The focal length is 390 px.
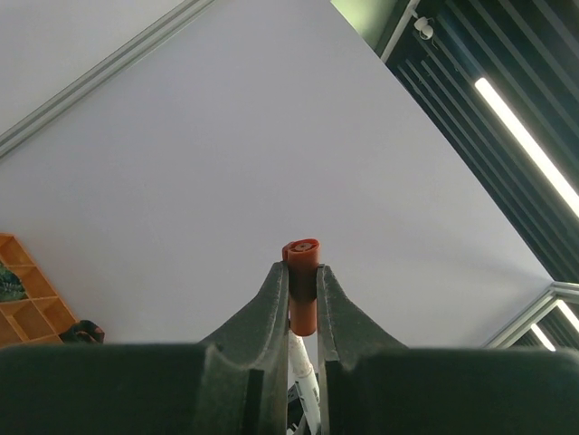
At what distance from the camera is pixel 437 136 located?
86.1 centimetres

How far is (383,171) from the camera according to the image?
864mm

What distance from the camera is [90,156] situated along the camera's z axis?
0.891 metres

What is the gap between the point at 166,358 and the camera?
1.30 inches

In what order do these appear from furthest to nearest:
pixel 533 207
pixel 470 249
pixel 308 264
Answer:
pixel 533 207
pixel 470 249
pixel 308 264

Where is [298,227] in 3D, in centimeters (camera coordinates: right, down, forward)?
(2.0, 2.3, 87.0)

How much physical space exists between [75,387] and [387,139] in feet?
2.918

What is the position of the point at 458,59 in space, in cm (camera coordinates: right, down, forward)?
(103.3, -96.7, 231.9)

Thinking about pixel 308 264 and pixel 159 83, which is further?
pixel 159 83

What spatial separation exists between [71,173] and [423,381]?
0.996m

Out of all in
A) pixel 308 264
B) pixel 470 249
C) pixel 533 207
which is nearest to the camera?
pixel 308 264

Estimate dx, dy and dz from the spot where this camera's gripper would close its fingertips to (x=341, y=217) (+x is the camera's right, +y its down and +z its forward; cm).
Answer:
(11.1, -2.1, 71.6)

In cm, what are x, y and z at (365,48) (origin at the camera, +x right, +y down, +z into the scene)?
(17.5, -38.6, 88.0)

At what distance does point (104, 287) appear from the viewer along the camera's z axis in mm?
872

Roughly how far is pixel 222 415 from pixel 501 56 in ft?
8.065

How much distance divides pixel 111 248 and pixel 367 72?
0.697 m

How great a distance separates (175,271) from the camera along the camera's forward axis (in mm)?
875

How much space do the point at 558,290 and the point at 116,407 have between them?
3.251ft

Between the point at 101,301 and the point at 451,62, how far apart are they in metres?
2.388

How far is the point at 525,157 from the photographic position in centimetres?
234.0

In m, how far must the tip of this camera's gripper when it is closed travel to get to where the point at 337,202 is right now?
0.728

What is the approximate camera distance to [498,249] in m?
0.842

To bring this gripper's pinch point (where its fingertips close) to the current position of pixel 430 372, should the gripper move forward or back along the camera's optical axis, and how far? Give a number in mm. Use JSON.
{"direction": "back", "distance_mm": 118}

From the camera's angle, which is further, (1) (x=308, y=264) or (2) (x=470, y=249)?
(2) (x=470, y=249)

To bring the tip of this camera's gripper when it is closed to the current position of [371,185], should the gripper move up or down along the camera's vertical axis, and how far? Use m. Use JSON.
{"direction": "up", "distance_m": 0.092}

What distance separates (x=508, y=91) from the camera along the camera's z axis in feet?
7.087

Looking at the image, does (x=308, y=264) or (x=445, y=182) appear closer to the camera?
(x=308, y=264)
